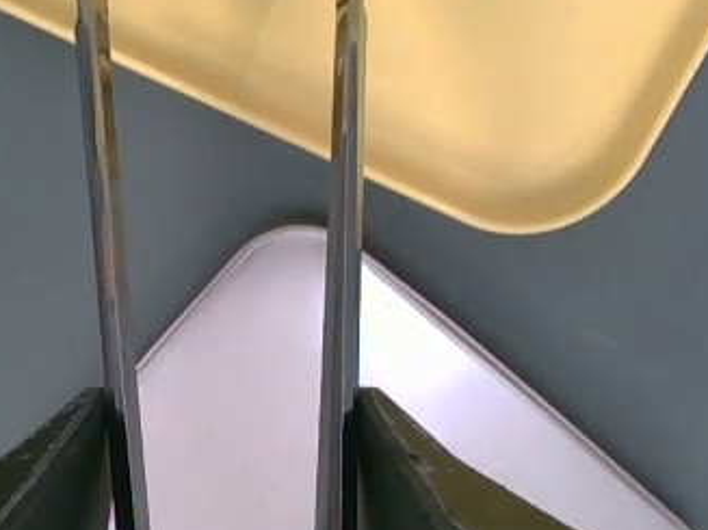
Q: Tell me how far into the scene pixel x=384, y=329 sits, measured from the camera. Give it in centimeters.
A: Estimated at 24.8 centimeters.
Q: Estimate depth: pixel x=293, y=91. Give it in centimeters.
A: Pixel x=293, y=91 sits about 22.8 centimeters away.
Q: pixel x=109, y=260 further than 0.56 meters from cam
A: no
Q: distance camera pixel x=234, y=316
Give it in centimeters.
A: It's 24.3 centimeters away.
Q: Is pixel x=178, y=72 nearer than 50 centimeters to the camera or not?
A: yes
